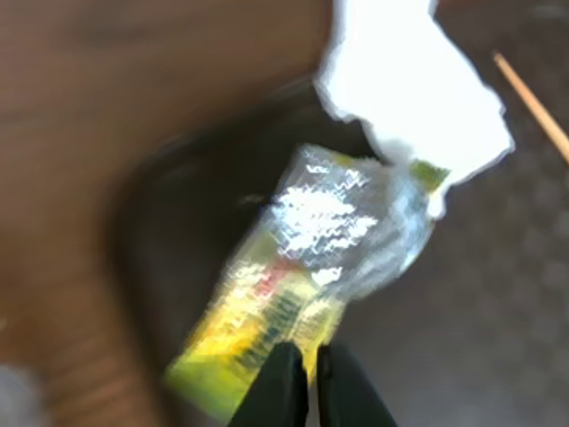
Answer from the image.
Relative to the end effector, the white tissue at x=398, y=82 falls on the right.
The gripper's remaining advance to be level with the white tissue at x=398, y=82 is 7.1 in.
